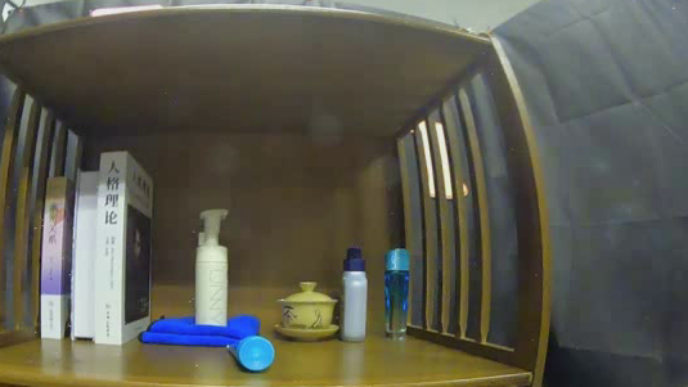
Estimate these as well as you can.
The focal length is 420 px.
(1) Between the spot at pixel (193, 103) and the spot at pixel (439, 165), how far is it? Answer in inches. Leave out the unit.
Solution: 14
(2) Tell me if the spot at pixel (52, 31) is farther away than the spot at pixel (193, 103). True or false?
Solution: False.
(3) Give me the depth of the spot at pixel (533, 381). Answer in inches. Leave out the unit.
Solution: 13
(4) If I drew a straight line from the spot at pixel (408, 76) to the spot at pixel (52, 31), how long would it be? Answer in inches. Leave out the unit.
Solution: 17
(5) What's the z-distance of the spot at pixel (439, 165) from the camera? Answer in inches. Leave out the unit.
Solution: 24
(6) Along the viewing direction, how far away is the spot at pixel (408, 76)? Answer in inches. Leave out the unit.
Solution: 21
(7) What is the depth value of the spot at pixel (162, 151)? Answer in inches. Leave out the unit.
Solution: 26
